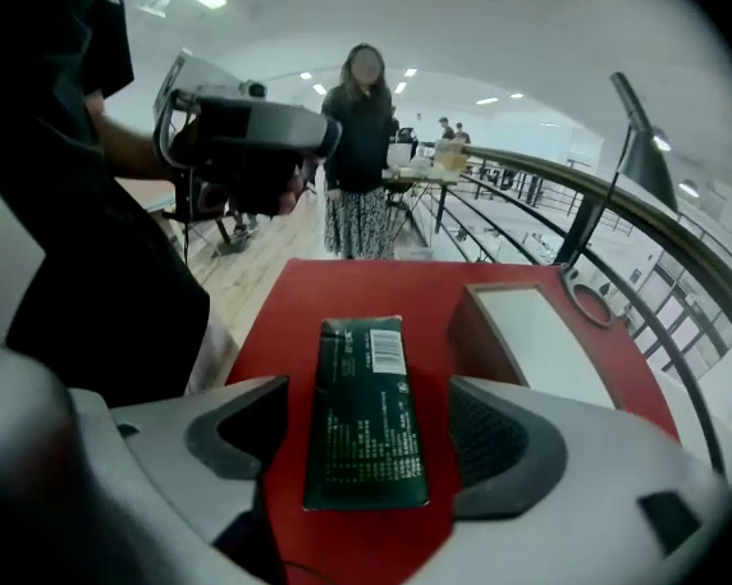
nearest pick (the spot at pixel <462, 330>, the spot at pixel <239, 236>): the spot at pixel <462, 330>
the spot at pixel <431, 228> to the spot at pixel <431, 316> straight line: 2027mm
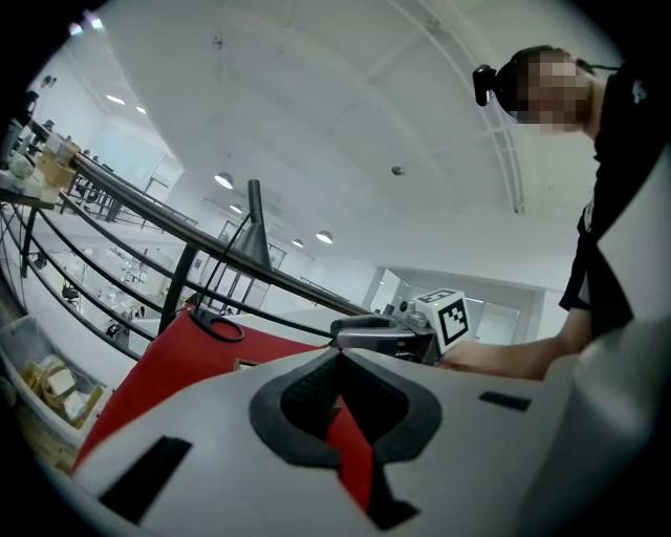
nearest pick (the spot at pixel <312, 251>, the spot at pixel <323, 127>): the spot at pixel <323, 127>
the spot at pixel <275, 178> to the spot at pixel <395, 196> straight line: 3568mm
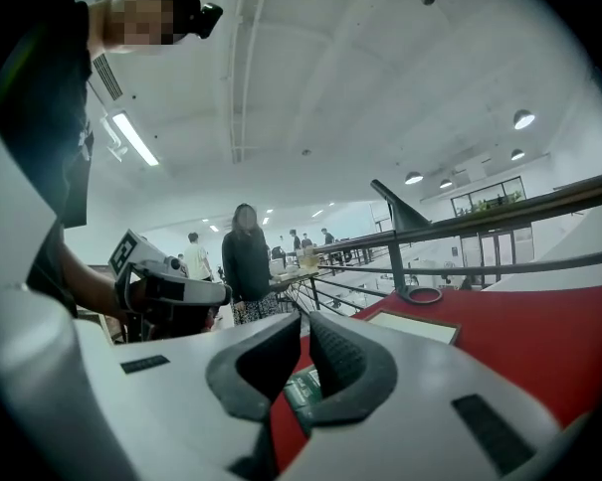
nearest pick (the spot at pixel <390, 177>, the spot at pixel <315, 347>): the spot at pixel <315, 347>
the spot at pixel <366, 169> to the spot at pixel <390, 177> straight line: 1108mm
